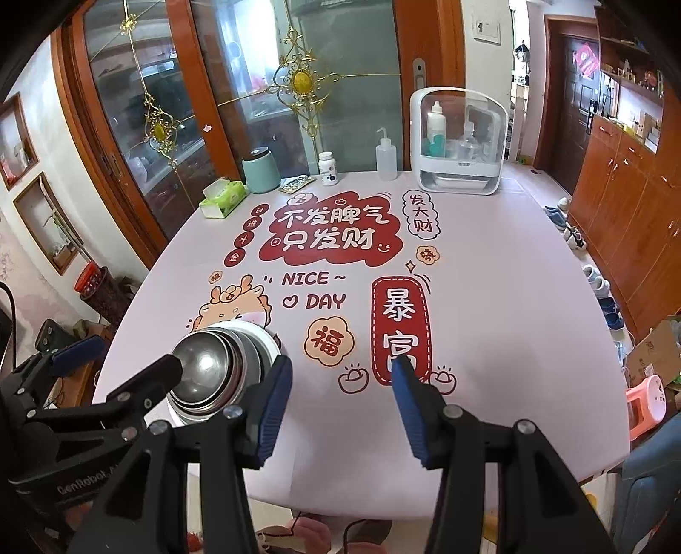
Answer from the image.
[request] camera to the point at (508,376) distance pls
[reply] Seen from the camera, the point at (508,376) lies at a depth of 33 cm.
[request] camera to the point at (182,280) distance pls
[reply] Seen from the camera, the point at (182,280) lies at a depth of 57 cm.
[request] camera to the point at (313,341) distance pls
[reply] Seen from the camera, the point at (313,341) lies at a depth of 42 cm.
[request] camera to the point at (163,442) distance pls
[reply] Seen from the camera, the point at (163,442) lies at a depth of 6 cm.
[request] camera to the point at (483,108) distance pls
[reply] Seen from the camera, the point at (483,108) lies at a depth of 47 cm.
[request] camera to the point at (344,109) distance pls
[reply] Seen from the camera, the point at (344,109) lies at a depth of 66 cm.
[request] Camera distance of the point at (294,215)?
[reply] Along the camera's viewing axis, the point at (294,215) is 67 cm out.
